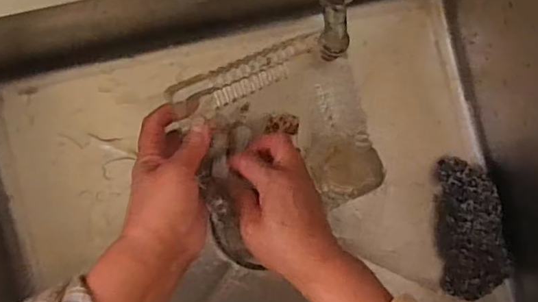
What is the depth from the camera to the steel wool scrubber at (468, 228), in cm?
58.4
